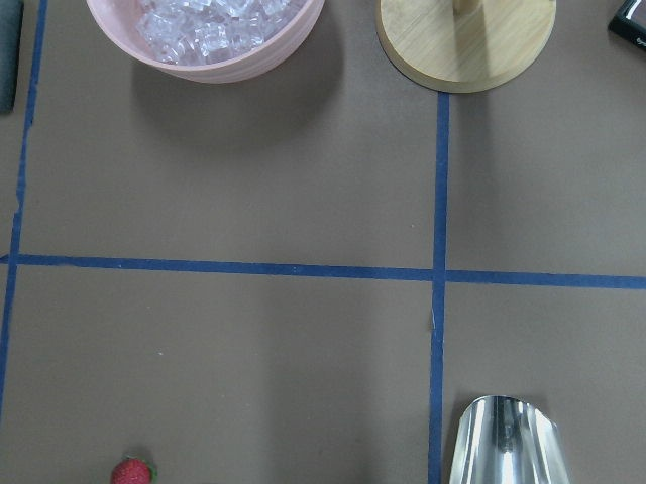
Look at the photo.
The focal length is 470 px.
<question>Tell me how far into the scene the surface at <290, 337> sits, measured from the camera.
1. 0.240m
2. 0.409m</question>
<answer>2</answer>
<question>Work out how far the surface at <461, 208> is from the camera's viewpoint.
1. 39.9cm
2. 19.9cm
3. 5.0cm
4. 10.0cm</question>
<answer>1</answer>
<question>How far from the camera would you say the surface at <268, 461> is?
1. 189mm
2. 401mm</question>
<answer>2</answer>
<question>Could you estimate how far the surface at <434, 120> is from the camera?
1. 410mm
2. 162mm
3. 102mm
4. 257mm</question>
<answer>1</answer>
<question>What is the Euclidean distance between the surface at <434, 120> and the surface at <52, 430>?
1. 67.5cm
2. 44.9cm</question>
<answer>2</answer>
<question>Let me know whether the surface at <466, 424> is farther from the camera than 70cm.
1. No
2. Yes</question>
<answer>1</answer>
